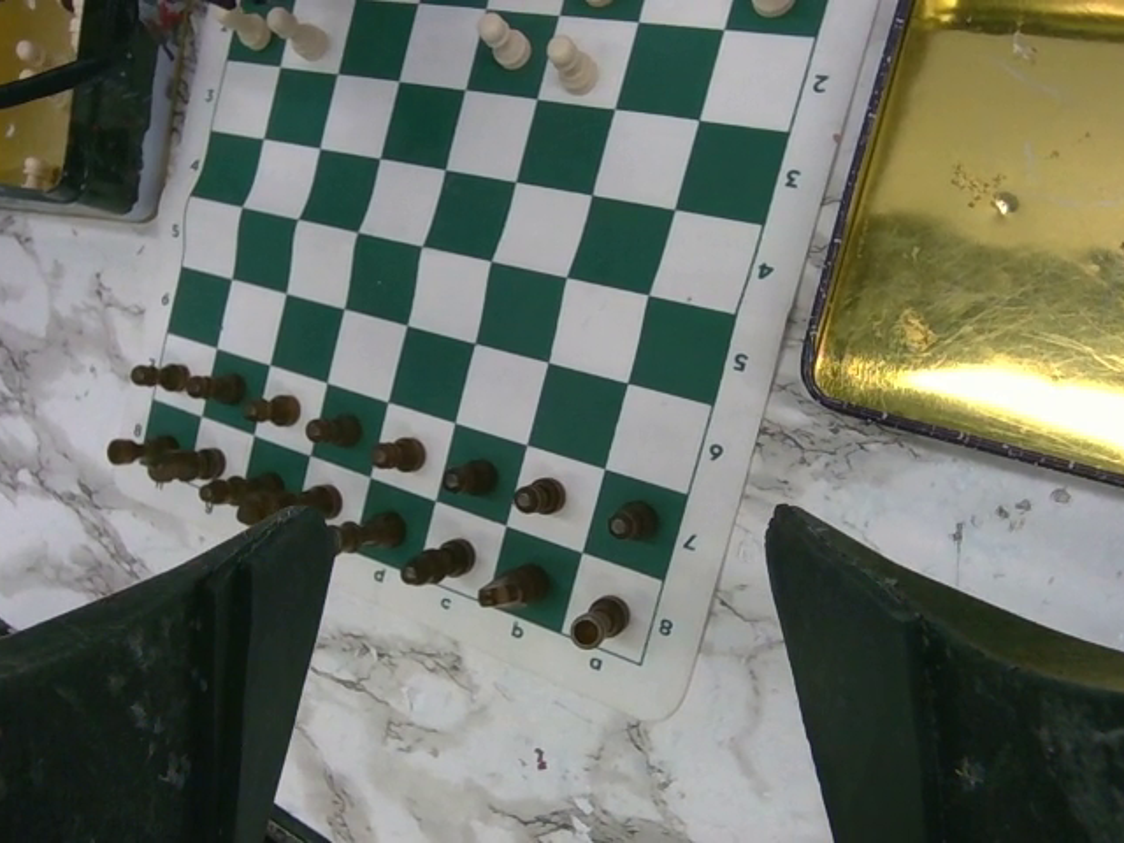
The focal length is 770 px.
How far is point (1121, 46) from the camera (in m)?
0.25
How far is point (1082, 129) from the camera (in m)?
0.26
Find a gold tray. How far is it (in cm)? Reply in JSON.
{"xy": [1072, 332], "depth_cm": 25.9}
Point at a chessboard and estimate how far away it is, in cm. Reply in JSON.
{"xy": [466, 315], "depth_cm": 34.5}
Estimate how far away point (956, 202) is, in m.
0.27
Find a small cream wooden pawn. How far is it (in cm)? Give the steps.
Pixel: (575, 65)
Endpoints: (547, 43), (591, 87)
Span in the image = √((591 - 547)² + (87 - 43)²) = 62 px
True span ≈ 2.5 cm
Distance from the camera = focal length · true span / span in the image = 770 · 2.5 / 62 = 31.0 cm
